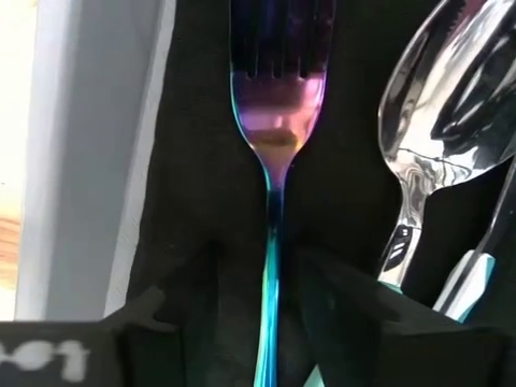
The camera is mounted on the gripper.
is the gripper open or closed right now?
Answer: it looks open, with a gap between its fingers.
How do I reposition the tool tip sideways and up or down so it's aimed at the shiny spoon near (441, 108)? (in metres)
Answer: 0.045 m to the right, 0.046 m up
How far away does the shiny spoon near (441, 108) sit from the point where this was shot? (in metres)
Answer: about 0.089 m
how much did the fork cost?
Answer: can't tell from the photo
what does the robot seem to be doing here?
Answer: probably picking up or sorting cutlery
